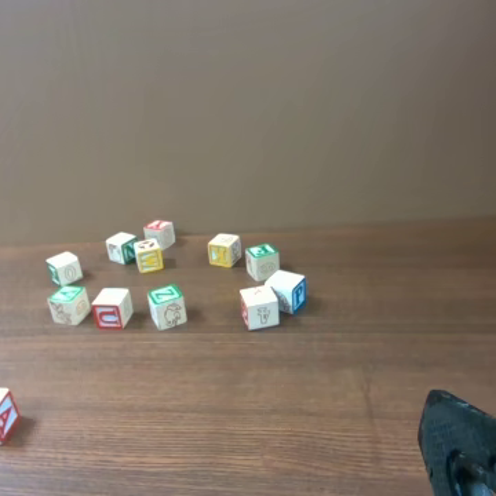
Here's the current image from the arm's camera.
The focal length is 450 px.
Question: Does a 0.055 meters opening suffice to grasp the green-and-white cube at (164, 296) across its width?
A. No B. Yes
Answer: B

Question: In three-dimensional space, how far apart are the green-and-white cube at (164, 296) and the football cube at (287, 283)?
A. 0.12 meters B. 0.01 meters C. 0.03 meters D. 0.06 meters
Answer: A

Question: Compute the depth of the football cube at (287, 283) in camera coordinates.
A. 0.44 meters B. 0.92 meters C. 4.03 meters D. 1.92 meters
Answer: A

